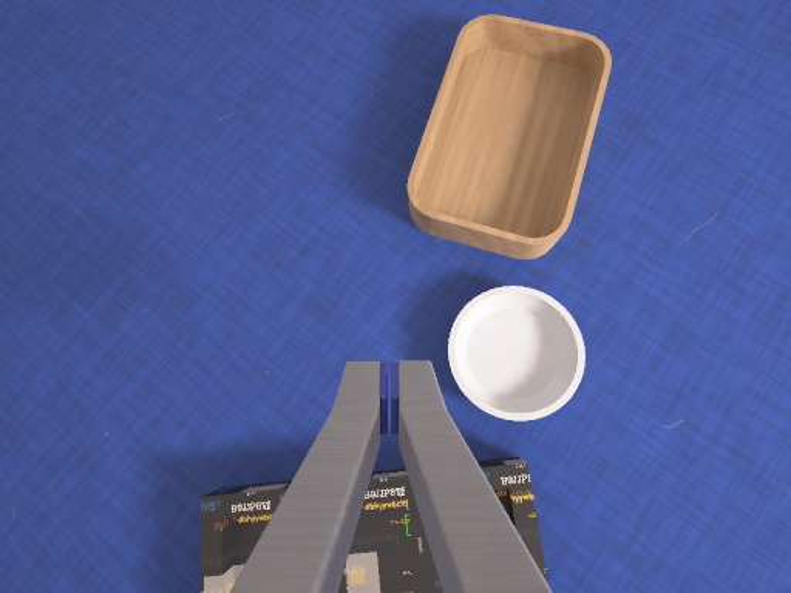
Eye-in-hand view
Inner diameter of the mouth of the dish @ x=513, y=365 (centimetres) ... 5.1
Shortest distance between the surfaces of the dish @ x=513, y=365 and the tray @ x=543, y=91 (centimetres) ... 1.7
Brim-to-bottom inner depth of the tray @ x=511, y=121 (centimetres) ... 1.8
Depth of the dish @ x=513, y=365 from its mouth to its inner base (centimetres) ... 0.9
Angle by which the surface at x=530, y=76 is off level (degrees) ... 0
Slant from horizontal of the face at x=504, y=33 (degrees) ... 90
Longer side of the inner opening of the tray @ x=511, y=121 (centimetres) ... 10.5
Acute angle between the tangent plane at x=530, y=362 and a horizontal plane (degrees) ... 0
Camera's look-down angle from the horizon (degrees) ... 76
